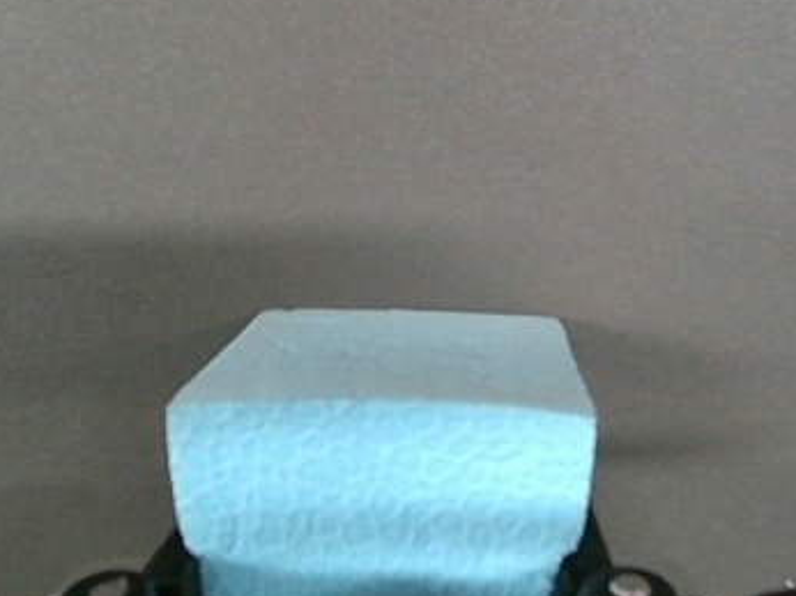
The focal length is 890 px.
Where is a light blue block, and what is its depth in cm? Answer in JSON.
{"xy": [380, 470], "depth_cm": 12.6}
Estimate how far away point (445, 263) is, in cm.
17.8
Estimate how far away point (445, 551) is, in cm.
12.8
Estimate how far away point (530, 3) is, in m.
0.17
